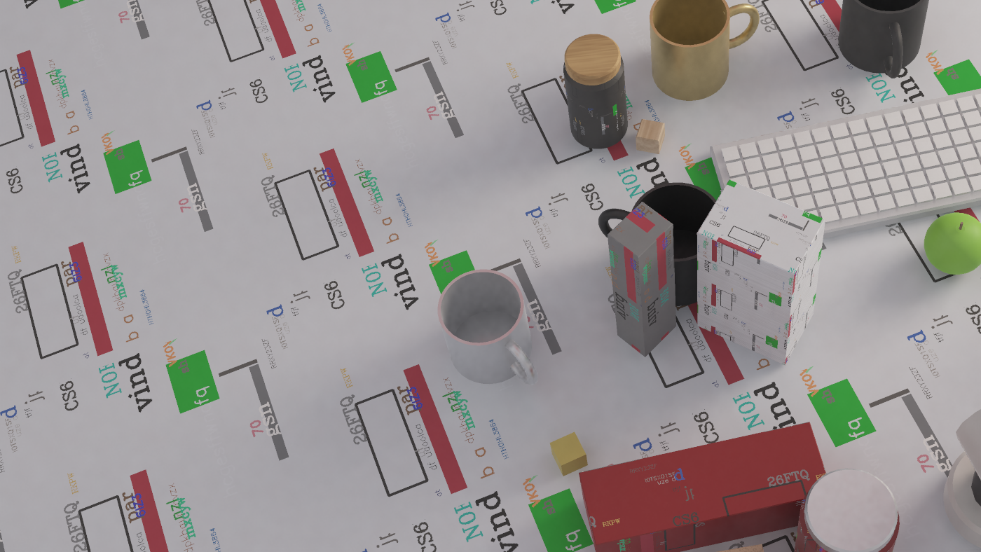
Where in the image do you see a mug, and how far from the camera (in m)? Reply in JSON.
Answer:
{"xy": [696, 61], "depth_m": 1.615}

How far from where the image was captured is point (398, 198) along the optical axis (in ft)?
5.424

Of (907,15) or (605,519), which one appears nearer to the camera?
(605,519)

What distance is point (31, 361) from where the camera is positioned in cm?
160.6

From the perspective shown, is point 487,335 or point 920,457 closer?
point 920,457

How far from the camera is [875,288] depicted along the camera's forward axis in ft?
5.037

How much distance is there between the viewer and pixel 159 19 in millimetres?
1816

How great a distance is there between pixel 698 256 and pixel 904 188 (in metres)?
0.279

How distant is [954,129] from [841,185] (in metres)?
0.133

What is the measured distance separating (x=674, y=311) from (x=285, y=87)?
528mm

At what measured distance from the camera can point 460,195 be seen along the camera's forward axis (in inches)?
64.80

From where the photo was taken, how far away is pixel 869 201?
5.136 ft

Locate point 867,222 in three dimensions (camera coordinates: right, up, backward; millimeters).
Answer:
(374, 53, -1558)

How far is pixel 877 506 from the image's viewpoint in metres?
1.287

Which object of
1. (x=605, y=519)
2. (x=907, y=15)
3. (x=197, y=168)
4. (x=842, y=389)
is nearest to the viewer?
(x=605, y=519)

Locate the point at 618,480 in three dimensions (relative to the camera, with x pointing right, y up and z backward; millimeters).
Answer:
(114, -182, -1398)

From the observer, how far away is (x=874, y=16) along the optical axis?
1587 millimetres

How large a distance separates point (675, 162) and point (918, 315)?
0.295 meters
